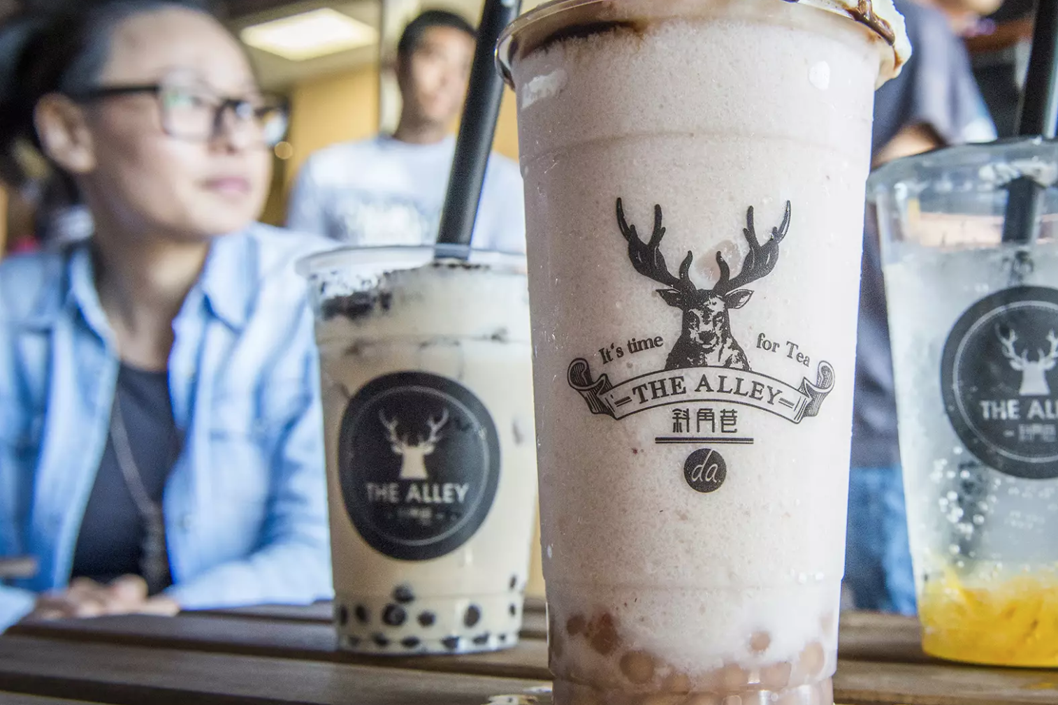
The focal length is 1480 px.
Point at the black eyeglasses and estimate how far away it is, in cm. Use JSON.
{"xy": [207, 112], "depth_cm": 82.5}
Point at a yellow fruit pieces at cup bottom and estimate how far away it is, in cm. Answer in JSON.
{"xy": [1030, 618], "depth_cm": 44.3}
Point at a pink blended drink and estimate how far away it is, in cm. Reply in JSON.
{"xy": [694, 325], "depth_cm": 35.5}
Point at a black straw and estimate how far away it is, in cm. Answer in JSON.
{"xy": [1040, 91], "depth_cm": 47.3}
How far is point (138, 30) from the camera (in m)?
0.85
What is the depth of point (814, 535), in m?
0.36
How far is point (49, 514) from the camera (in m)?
0.78
